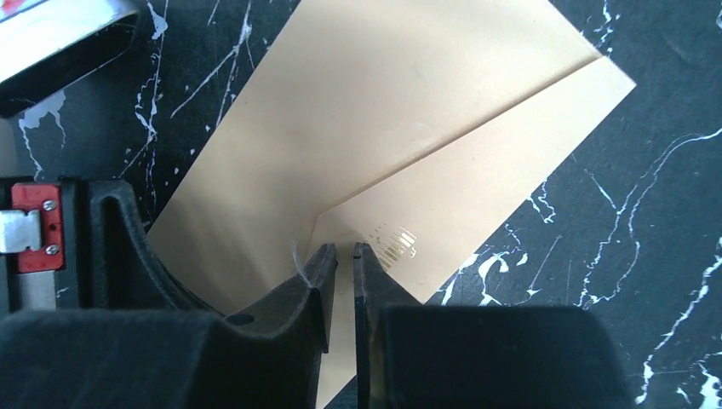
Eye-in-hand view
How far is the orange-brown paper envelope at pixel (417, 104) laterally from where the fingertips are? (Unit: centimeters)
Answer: About 3 centimeters to the right, I think.
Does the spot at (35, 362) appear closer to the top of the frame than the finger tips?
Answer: No.
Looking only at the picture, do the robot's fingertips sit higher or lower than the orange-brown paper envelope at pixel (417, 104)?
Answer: In the picture, the robot's fingertips appear lower than the orange-brown paper envelope at pixel (417, 104).
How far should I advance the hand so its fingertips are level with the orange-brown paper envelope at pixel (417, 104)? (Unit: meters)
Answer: Roughly 0.03 meters ahead of the tips.
